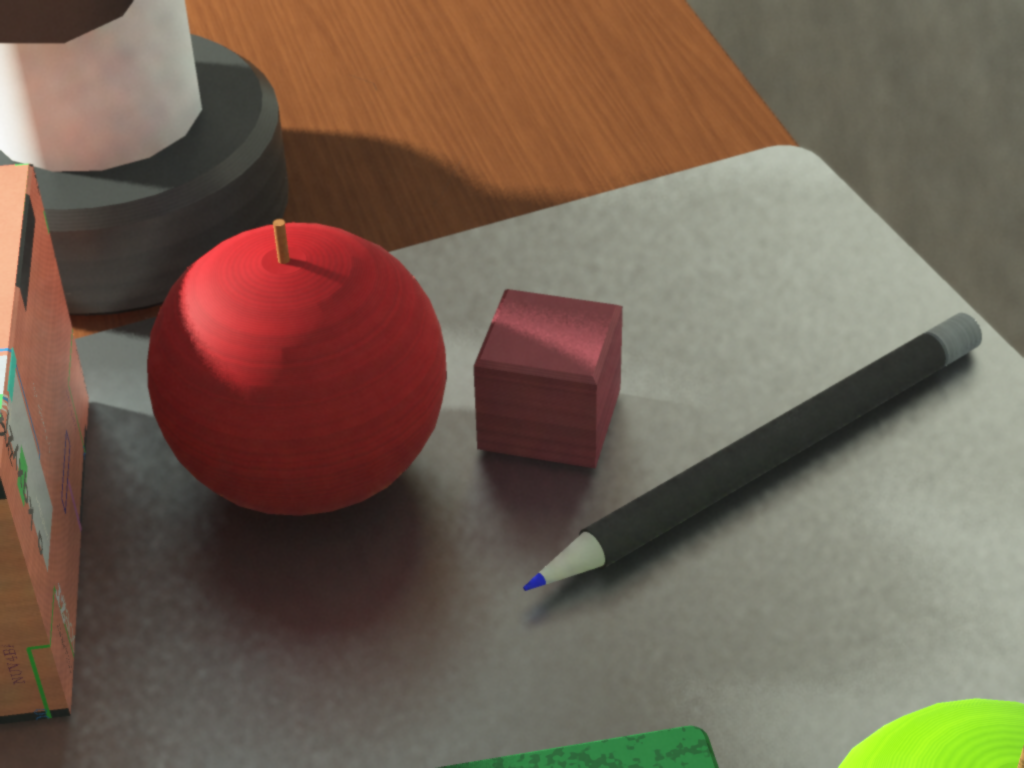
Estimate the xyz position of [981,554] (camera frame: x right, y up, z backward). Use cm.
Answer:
(10.7, -3.9, -40.6)

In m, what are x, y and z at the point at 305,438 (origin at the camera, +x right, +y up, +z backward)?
(-0.044, -0.012, -0.381)

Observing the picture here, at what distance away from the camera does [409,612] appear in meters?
0.396

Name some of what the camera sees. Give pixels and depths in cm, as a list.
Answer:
- pen [761,450]: 42.0 cm

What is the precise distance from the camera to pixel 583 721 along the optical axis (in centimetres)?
37.3

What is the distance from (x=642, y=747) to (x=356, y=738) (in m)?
0.069

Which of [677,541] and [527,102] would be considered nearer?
[677,541]

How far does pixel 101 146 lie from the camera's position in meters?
0.465

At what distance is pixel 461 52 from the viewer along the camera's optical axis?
22.70 inches

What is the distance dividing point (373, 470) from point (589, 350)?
0.197 ft

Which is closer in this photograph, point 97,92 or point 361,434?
point 361,434

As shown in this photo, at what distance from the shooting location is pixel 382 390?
385mm

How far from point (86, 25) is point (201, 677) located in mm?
158

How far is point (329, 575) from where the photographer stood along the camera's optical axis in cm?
40.5

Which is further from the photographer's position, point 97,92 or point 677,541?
point 97,92

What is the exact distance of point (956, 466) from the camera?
42.7cm

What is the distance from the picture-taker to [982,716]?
0.301 m

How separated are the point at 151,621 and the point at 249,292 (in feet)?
0.252
